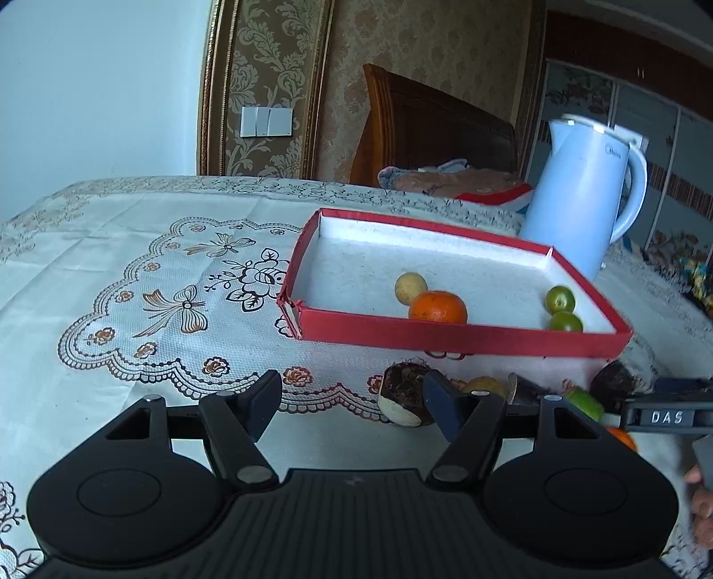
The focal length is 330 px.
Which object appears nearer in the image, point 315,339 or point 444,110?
point 315,339

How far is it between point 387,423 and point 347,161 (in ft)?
3.98

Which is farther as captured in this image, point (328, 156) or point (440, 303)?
point (328, 156)

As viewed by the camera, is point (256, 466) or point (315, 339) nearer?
point (256, 466)

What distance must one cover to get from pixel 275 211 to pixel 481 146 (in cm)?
179.5

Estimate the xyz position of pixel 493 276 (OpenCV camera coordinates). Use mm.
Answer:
(160, -22, 357)

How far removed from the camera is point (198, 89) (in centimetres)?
67.0

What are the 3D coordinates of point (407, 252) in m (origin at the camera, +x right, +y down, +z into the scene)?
(0.061, -0.050, 0.377)

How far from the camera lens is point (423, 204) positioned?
1.924 feet

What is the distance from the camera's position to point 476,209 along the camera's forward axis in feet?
2.06

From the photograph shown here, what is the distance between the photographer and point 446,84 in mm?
1459

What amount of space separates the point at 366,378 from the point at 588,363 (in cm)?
21.1

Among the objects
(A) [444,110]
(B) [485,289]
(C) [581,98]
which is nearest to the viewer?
(B) [485,289]

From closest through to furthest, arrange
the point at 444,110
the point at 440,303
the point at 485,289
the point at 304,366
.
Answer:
the point at 304,366
the point at 440,303
the point at 485,289
the point at 444,110

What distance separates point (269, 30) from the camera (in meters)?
0.70

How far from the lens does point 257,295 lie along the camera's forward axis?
269 millimetres

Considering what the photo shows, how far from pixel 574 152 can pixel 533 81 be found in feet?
9.48

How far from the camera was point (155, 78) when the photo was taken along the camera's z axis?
60.1 cm

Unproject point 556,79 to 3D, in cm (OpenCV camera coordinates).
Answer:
(215.6, -229.8, 248.9)

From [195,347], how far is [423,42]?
5.311 feet

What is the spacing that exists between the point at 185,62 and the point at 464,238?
0.81 metres

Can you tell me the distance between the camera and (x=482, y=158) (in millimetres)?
1839

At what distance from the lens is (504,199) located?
136.9 cm
